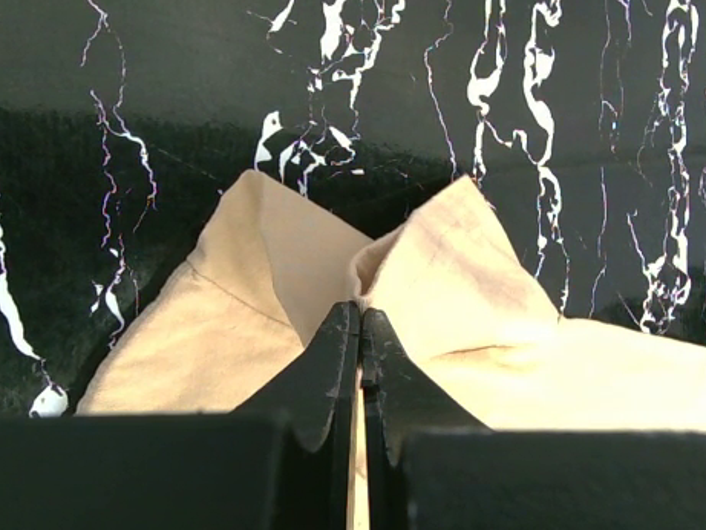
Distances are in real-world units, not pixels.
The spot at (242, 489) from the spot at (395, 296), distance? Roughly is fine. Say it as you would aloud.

twenty-one centimetres

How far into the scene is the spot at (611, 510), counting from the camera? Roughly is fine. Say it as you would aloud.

three centimetres

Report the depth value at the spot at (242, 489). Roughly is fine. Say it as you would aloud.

three centimetres

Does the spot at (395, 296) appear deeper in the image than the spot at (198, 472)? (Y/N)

Y

